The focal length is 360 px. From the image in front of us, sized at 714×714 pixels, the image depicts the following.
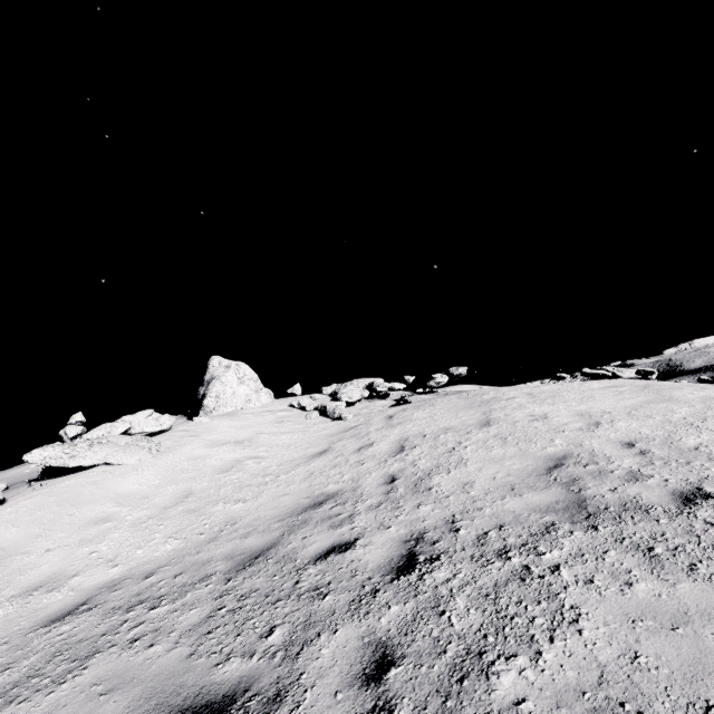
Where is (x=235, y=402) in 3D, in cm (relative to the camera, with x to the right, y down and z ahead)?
(-486, 181, 1432)

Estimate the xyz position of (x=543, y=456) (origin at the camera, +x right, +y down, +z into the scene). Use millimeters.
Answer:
(3265, 1745, 6238)

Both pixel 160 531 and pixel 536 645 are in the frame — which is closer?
pixel 536 645

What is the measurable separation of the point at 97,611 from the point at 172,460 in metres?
5.16

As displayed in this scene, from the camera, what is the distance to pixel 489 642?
2.50m

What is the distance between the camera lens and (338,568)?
3.99 metres

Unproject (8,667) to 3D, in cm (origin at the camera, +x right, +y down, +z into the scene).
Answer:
(-332, 296, 340)

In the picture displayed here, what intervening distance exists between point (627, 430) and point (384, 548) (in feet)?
18.2

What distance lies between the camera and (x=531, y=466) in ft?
19.6

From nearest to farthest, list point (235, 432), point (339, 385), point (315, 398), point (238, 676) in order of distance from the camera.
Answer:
point (238, 676) → point (235, 432) → point (315, 398) → point (339, 385)

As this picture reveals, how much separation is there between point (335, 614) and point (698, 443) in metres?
6.23

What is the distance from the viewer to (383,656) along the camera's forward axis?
8.43 feet

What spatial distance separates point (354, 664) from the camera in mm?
2551

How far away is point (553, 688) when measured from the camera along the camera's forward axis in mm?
2059

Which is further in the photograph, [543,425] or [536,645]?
[543,425]

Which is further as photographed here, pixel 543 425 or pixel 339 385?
pixel 339 385

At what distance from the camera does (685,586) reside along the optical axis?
2650mm

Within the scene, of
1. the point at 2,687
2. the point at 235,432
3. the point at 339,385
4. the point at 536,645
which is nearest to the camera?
the point at 536,645

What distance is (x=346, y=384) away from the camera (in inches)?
634

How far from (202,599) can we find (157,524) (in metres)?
2.92

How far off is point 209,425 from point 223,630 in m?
9.67

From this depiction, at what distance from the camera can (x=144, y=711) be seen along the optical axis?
252cm

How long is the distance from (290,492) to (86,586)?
3.26 metres
